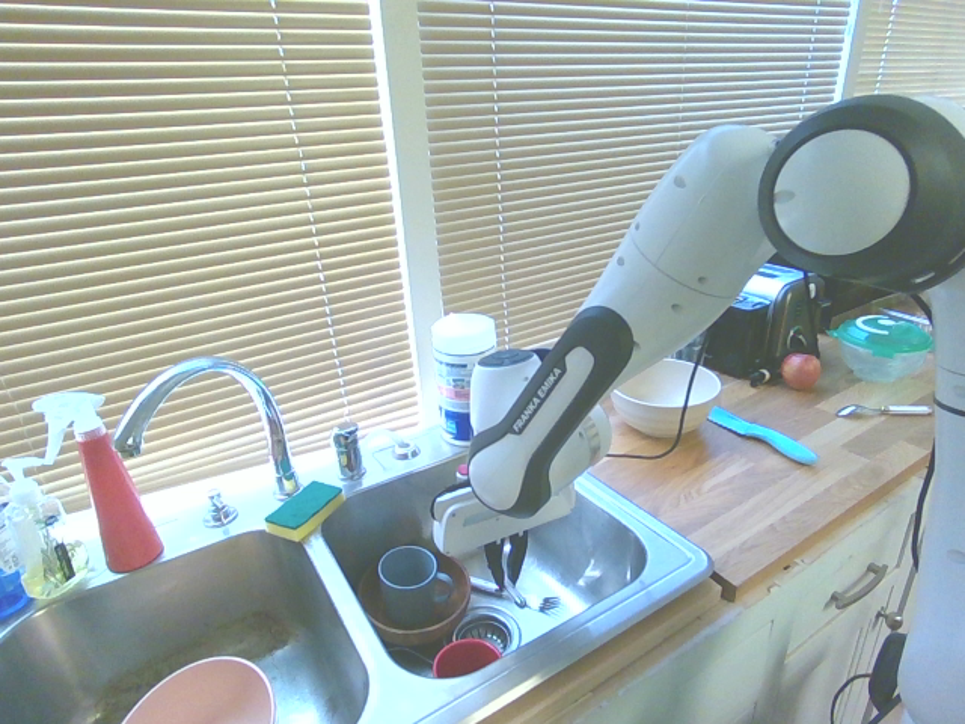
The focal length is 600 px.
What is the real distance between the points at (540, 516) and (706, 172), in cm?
51.4
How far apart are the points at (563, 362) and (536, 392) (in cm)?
4.2
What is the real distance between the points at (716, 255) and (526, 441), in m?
0.236
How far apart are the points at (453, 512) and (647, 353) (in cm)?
34.5
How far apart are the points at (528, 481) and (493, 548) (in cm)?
25.8
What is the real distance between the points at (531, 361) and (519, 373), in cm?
2.6
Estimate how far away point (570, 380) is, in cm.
52.9
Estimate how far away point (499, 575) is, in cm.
82.1
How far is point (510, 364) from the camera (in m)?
0.689
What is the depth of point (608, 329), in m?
0.502
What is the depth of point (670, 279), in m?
0.484
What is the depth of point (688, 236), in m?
0.459
